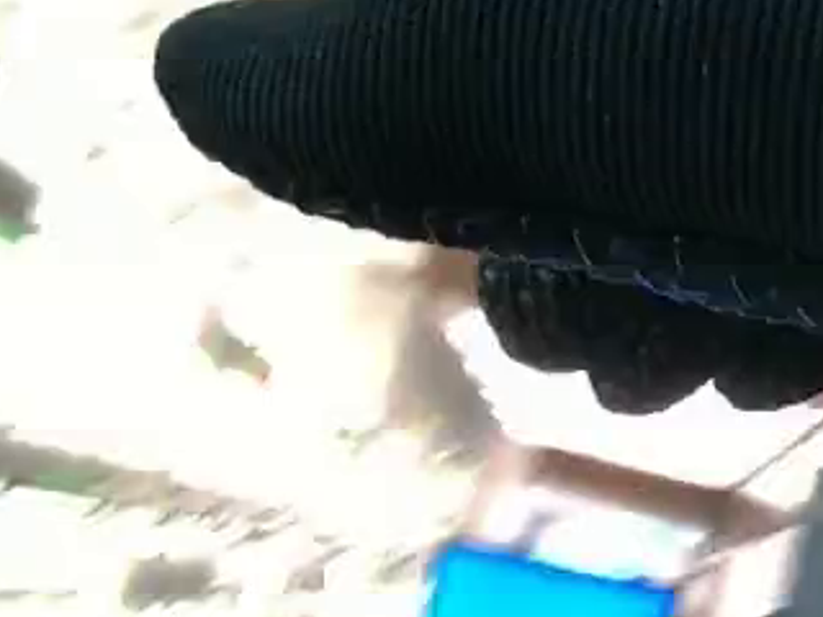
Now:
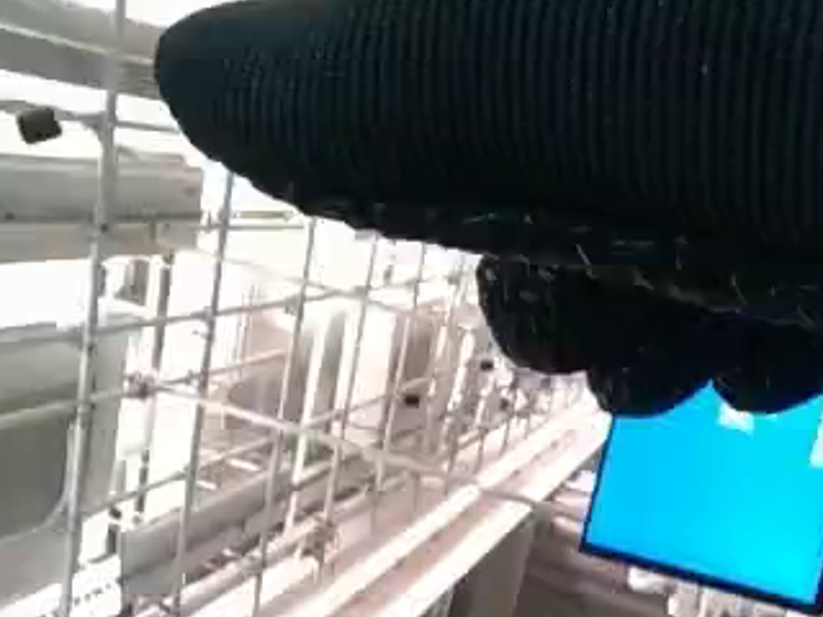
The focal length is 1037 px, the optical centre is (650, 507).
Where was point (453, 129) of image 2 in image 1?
on the gripper
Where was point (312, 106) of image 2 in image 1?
on the gripper
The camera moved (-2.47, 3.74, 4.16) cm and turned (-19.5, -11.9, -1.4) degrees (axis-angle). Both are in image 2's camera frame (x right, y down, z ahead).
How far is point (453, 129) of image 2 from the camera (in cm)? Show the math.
Same point in image 1: it moves with the camera, so can't triangulate
Depth by eye ≈ 7.1 cm
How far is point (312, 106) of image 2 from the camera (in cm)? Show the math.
Same point in image 1: it moves with the camera, so can't triangulate
Depth by eye ≈ 7.5 cm
